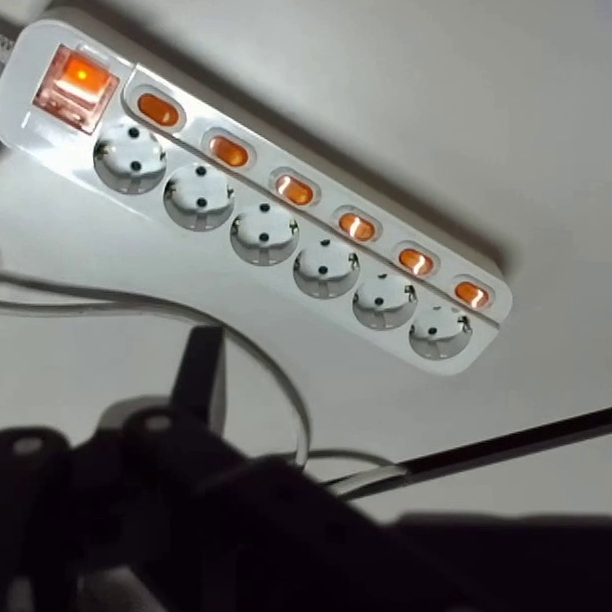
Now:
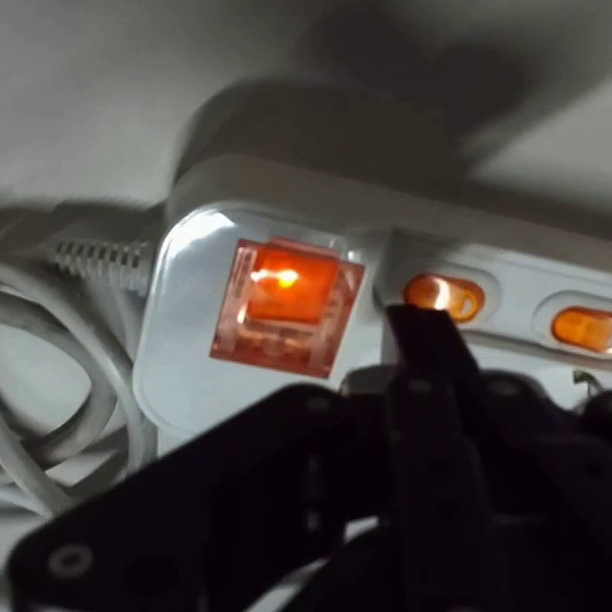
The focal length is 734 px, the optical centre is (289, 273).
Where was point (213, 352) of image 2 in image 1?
[34, 102]
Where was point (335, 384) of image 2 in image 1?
[94, 140]
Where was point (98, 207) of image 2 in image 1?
out of view
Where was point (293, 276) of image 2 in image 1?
[84, 74]
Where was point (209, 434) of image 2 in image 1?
on the gripper
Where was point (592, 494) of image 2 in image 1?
on the gripper
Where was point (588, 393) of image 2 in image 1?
[226, 190]
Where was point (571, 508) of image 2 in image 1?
on the gripper
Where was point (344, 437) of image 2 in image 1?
on the gripper
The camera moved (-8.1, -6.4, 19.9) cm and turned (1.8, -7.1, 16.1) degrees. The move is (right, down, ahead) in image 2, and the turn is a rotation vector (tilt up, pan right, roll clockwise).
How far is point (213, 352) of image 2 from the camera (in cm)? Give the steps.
Match in image 1: (34, 102)
Lens distortion: small
Without the rotation = (34, 102) rotated by (-1.8, 7.1, -16.1) degrees = (100, 193)
Disparity in y = 193 − 352 = -159 px
Pixels from centre = 193 − 273 = -80 px
Depth = (focal length × move down − pixels from centre × move ahead) ÷ disparity = (734 × (-6.4) − (-80) × 19.9) ÷ (-159) = (-4697.6 − (-1592)) ÷ (-159) = -3105.6 ÷ (-159) = 19.5 cm
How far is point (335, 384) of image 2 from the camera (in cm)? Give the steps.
Match in image 1: (94, 140)
Lens distortion: small
Without the rotation = (94, 140) rotated by (-1.8, 7.1, -16.1) degrees = (163, 212)
Disparity in x = 163 − 335 = -172 px
Pixels from centre = 163 − 289 = -126 px
Depth = (focal length × move right − pixels from centre × move ahead) ÷ disparity = (734 × (-8.1) − (-126) × 19.9) ÷ (-172) = (-5945.4 − (-2507.4)) ÷ (-172) = -3438 ÷ (-172) = 20.0 cm
